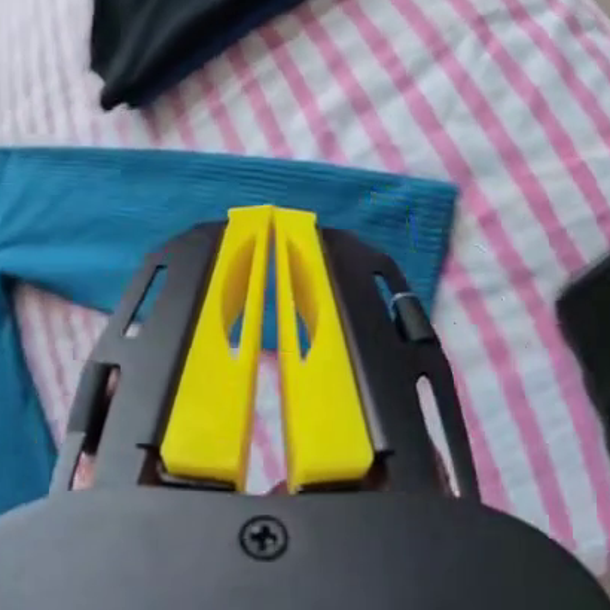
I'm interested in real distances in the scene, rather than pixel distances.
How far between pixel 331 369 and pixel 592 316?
20.9 cm

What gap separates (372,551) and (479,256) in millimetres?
215

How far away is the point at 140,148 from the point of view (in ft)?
1.054

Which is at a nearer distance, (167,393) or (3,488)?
(167,393)

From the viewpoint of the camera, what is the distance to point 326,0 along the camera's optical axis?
0.254m

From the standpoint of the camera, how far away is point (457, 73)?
22.7cm

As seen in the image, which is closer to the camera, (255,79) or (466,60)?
(466,60)

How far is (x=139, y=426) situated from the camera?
66mm

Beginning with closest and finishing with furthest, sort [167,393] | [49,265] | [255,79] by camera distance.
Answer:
[167,393], [255,79], [49,265]

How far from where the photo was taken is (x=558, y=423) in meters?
0.229

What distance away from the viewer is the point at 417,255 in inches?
9.64

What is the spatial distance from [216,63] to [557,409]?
34.6 centimetres

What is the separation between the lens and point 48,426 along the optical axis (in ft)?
1.212

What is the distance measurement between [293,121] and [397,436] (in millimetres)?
249

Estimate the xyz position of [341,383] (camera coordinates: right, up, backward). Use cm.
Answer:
(0.7, -1.4, -7.7)

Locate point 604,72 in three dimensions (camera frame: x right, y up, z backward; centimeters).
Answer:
(19.7, 13.5, -20.1)

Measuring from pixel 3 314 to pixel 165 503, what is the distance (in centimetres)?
44.1

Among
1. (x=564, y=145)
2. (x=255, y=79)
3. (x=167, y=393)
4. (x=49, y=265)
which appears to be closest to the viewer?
(x=167, y=393)

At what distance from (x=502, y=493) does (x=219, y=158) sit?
0.296m

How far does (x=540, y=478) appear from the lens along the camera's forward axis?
232 mm

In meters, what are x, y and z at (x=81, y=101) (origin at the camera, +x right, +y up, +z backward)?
(-0.230, 0.201, -0.353)

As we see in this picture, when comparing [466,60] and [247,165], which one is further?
[247,165]

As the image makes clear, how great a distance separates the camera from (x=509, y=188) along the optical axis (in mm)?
225
